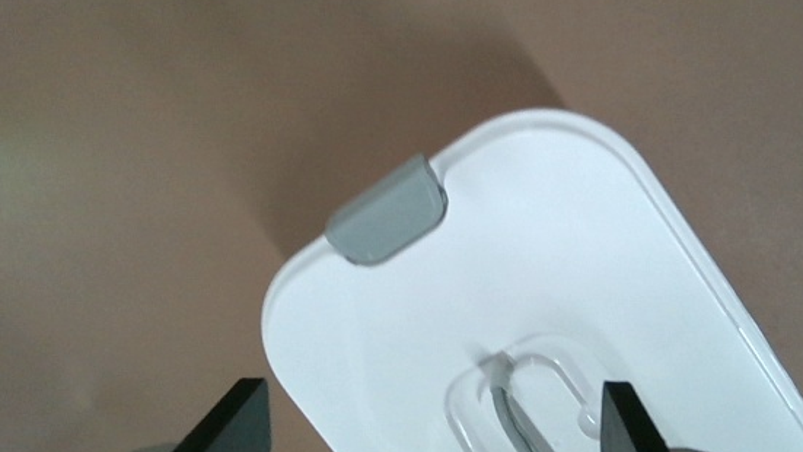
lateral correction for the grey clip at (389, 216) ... left
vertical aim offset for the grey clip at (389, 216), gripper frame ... 42 millimeters up
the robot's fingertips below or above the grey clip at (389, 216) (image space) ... below
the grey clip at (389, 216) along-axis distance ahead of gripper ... 121 millimeters
